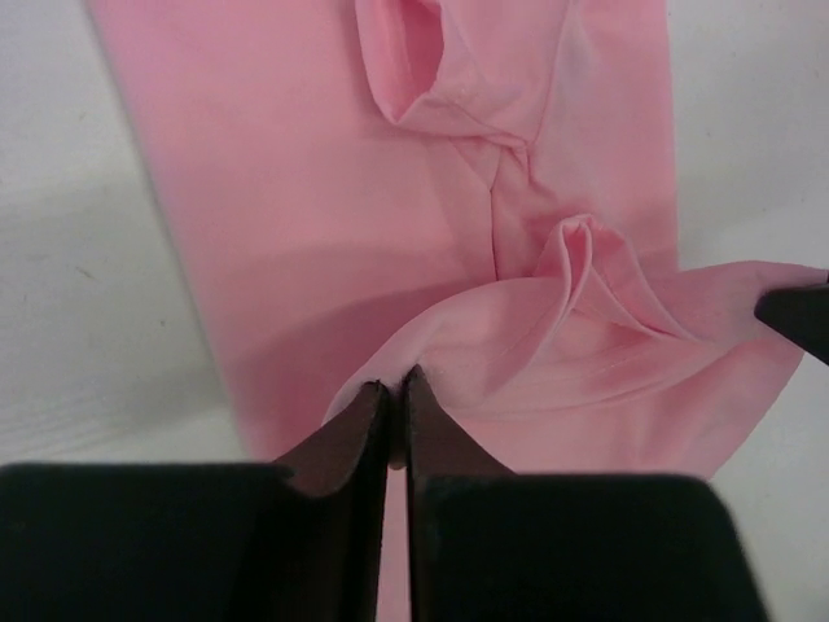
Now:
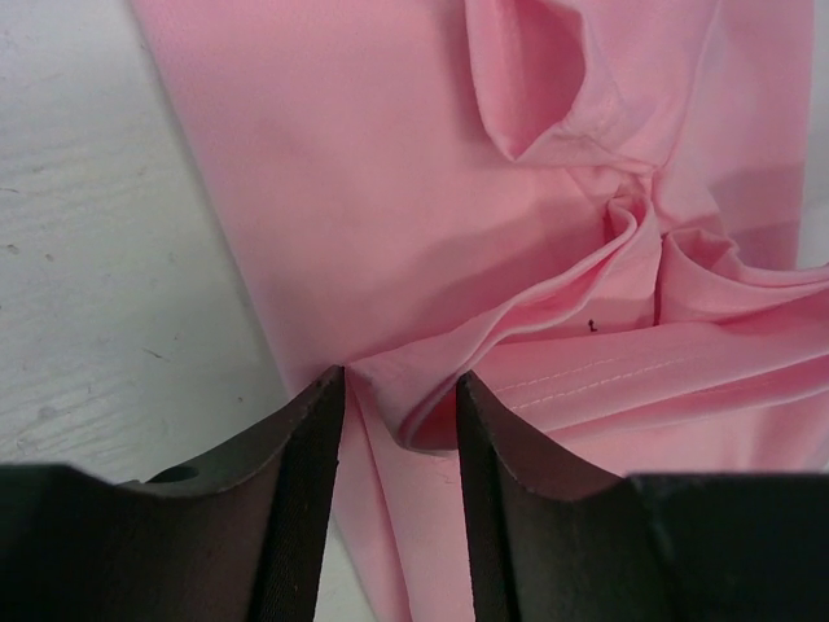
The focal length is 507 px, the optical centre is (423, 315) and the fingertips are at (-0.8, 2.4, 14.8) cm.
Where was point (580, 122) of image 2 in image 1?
[444, 89]
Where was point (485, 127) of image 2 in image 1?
[373, 96]
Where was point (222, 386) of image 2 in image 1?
[145, 308]
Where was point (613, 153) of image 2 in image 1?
[483, 124]
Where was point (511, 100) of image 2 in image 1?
[394, 76]
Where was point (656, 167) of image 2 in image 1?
[527, 143]
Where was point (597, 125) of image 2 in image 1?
[460, 93]
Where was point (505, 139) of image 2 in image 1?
[389, 106]
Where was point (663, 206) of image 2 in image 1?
[539, 178]
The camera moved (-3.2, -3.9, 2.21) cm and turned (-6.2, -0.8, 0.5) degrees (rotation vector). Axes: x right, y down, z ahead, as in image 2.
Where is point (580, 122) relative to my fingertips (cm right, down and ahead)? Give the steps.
Same point in image 1: (444, 89)
Lens distortion: small
Without the rotation = (444, 89) rotated by (6.2, 0.8, -0.5) degrees = (450, 19)
Shift in x = 450 - 580 = -130 px
Pixels from centre = 450 - 423 = 27 px
Depth = (focal length * move right - pixels from centre * move ahead) / shift = (507 * (-3.2) - 27 * 2.21) / (-130) = (-1622.4 - 59.67) / (-130) = -1682.07 / (-130) = 12.9 cm
Right of the camera = (x - centre x) * depth / focal length = (580 - 423) * 12.9 / 507 = 4.0 cm
Down from the camera = (y - centre y) * depth / focal length = (122 - 315) * 12.9 / 507 = -4.9 cm
Offset = (right, down, depth) - fingertips = (4.0, -4.9, 12.9) - (-0.8, 2.4, 14.8) = (4.8, -7.3, -1.9) cm
Between the fingers? no
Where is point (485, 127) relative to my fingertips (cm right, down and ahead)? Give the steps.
Same point in image 1: (373, 96)
Lens distortion: small
Without the rotation = (373, 96) rotated by (6.2, 0.8, -0.5) degrees = (375, 28)
Shift in x = 375 - 485 = -110 px
Pixels from centre = 375 - 423 = -48 px
Depth = (focal length * move right - pixels from centre * move ahead) / shift = (507 * (-3.2) - (-48) * 2.21) / (-110) = (-1622.4 - (-106.08)) / (-110) = -1516.32 / (-110) = 13.8 cm
Right of the camera = (x - centre x) * depth / focal length = (485 - 423) * 13.8 / 507 = 1.7 cm
Down from the camera = (y - centre y) * depth / focal length = (127 - 315) * 13.8 / 507 = -5.1 cm
Offset = (right, down, depth) - fingertips = (1.7, -5.1, 13.8) - (-0.8, 2.4, 14.8) = (2.5, -7.5, -1.0) cm
Between the fingers? no
